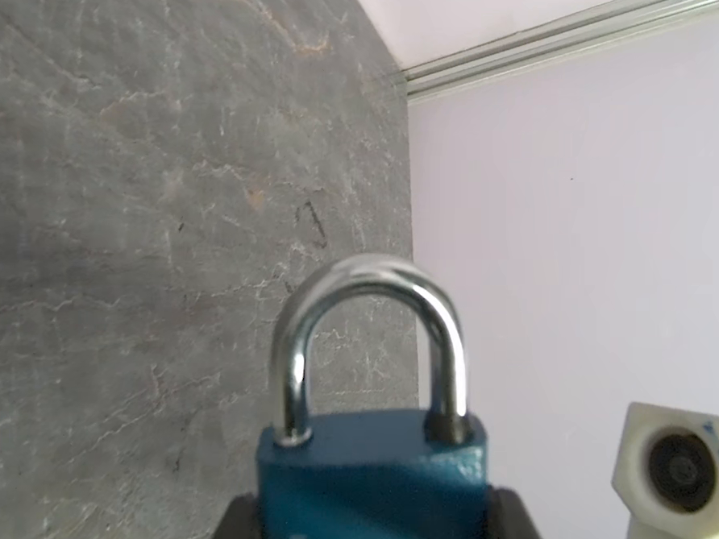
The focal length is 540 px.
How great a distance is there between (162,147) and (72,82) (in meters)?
0.056

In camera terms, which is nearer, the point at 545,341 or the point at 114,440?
the point at 114,440

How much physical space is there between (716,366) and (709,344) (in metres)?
0.020

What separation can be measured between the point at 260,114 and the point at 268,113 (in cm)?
1.0

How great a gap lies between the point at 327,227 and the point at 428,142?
33.6 centimetres

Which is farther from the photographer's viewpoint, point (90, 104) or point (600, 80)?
point (600, 80)

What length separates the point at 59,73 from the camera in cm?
24.1

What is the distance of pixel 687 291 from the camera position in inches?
22.63

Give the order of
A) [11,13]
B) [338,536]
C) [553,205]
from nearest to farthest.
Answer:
1. [338,536]
2. [11,13]
3. [553,205]

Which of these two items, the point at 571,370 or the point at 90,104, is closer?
the point at 90,104

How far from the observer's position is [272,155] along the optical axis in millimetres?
394

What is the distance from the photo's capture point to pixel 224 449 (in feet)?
1.022

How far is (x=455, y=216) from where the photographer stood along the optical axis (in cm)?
69.9

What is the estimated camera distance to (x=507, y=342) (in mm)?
635

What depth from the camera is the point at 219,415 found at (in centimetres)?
31.1

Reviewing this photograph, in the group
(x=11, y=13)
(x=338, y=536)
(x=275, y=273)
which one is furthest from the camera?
(x=275, y=273)

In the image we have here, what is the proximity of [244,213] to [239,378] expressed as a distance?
9.8cm

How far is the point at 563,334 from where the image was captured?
0.614 metres

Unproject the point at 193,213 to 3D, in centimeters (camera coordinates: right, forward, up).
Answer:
(-9.5, 31.1, 3.1)

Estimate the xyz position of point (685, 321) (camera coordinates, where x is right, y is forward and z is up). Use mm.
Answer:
(339, 570, -48)

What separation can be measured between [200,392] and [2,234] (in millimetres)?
127

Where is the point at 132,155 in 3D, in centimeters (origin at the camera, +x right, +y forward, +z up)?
(-11.5, 27.4, 5.5)

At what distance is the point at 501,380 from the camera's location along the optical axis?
0.627 meters
